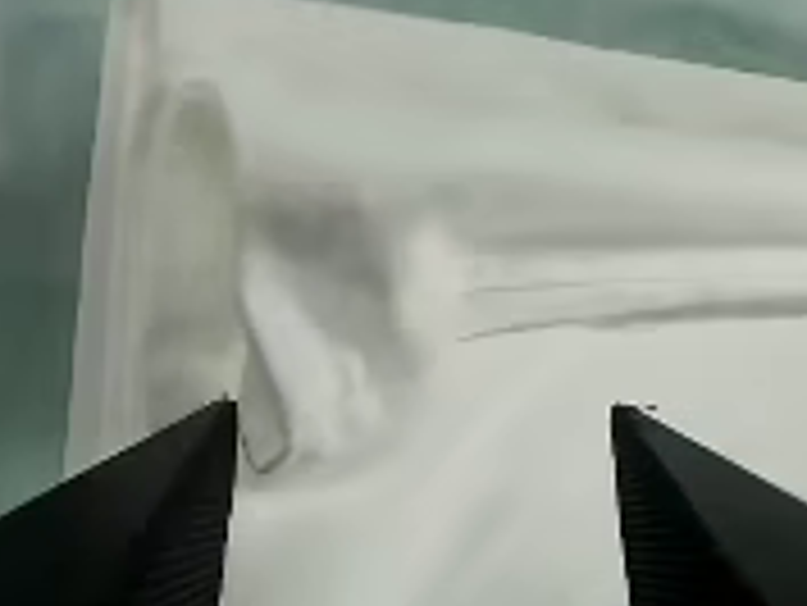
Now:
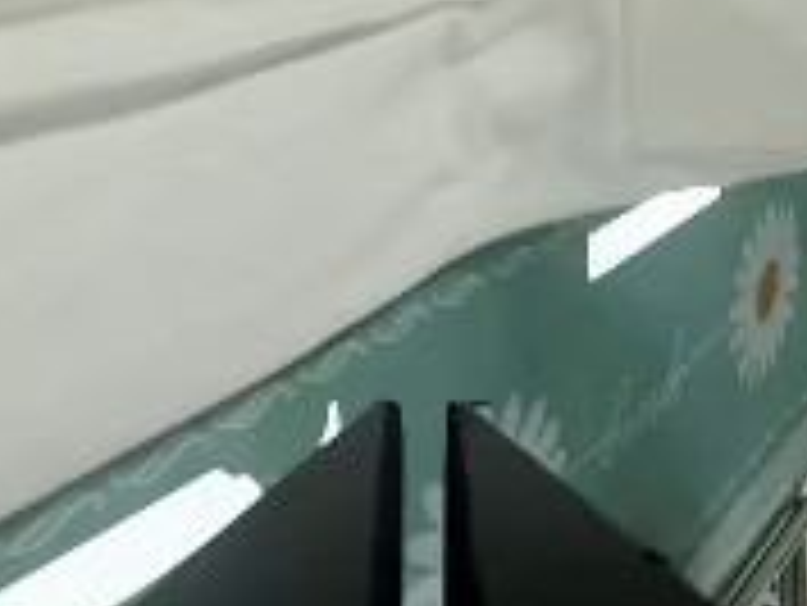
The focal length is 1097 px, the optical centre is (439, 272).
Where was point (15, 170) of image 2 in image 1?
[711, 360]
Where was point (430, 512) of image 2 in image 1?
out of view
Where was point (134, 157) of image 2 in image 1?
[765, 376]
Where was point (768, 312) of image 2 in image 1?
out of view
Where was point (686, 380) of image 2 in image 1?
out of view
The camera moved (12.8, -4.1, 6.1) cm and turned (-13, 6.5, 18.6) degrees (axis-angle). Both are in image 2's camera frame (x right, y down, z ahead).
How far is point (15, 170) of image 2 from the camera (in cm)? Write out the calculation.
Same point in image 1: (711, 360)
Lens distortion: small
Without the rotation = (711, 360) rotated by (13, -6.5, -18.6) degrees = (560, 43)
Shift in x = 560 - 15 = 545 px
Pixels from centre = 560 - 439 = 121 px
Depth = (focal length * move right - pixels from centre * move ahead) / shift = (1097 * 12.8 - 121 * 6.1) / 545 = (14041.6 - 738.1) / 545 = 13303.5 / 545 = 24.4 cm
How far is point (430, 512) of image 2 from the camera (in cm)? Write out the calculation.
Same point in image 1: out of view, so can't triangulate
Estimated depth ≈ 39.8 cm
